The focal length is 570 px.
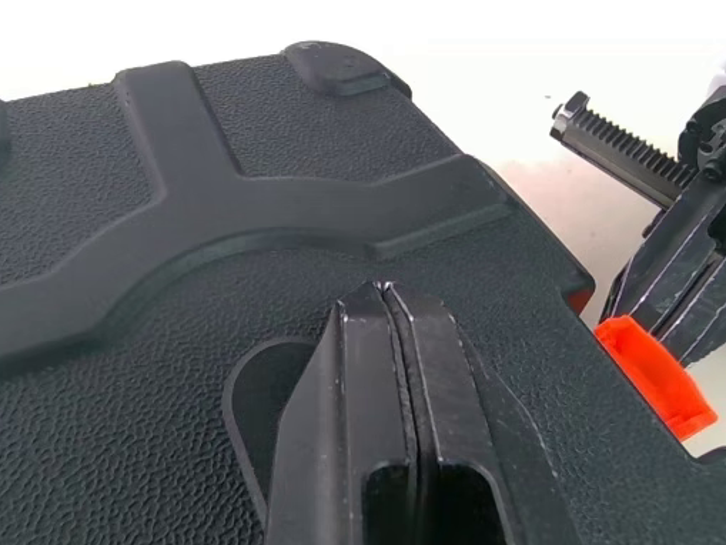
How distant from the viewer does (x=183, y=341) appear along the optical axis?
0.093 m

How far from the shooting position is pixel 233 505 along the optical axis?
79 millimetres

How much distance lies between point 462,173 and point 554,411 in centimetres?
5.6

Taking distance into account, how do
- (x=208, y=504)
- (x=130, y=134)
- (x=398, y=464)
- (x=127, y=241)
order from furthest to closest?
(x=130, y=134), (x=127, y=241), (x=208, y=504), (x=398, y=464)

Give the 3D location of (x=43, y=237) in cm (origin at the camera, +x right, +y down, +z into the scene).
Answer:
(-6.0, -0.7, 10.4)

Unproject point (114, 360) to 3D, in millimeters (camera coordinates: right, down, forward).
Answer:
(-40, 14, 89)

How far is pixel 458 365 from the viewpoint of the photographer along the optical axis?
0.070 m

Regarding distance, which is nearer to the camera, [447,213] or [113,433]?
[113,433]

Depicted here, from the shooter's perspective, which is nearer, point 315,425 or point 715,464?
point 315,425

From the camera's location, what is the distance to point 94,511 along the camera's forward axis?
0.076 meters

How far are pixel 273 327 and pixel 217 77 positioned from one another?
78 mm

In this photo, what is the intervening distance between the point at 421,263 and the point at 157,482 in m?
0.062

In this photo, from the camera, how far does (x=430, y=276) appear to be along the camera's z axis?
112 mm

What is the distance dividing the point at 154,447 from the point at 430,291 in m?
0.056

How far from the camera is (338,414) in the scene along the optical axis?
2.46 inches

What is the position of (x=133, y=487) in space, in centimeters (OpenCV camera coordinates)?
(-3.3, 3.1, 7.9)

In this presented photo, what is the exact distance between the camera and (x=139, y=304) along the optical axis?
96mm

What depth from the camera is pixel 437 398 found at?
64 millimetres

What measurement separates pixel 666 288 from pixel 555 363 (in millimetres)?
52

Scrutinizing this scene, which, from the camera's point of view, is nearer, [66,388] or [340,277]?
[66,388]

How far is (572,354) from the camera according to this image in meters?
0.108

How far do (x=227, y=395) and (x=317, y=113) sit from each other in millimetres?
78

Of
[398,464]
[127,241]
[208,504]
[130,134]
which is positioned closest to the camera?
[398,464]
